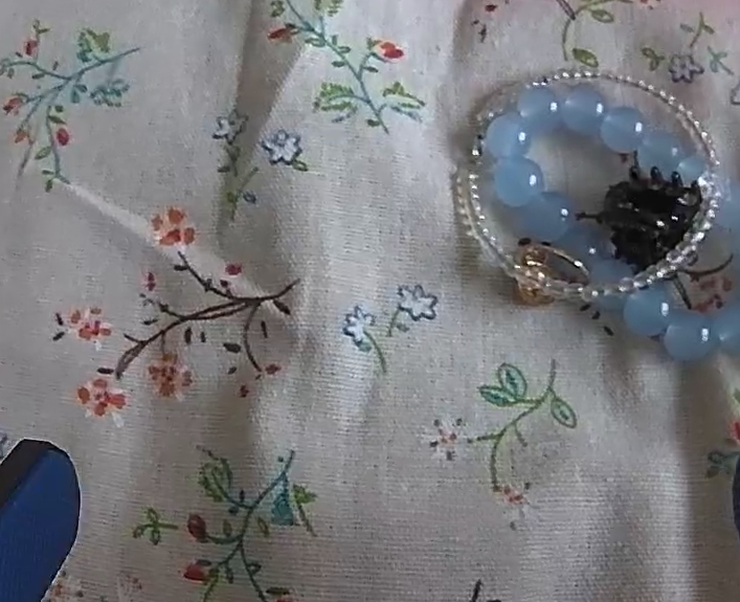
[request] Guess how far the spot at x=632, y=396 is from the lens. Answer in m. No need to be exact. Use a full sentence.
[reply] The estimated depth of the spot at x=632, y=396 from the camera is 0.16 meters.
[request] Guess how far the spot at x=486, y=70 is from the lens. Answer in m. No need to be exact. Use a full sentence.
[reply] The estimated depth of the spot at x=486, y=70 from the camera is 0.19 meters.
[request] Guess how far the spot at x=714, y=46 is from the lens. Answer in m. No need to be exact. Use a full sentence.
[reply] The estimated depth of the spot at x=714, y=46 from the camera is 0.19 meters.
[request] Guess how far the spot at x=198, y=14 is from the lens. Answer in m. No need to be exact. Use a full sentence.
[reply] The estimated depth of the spot at x=198, y=14 from the camera is 0.20 meters.
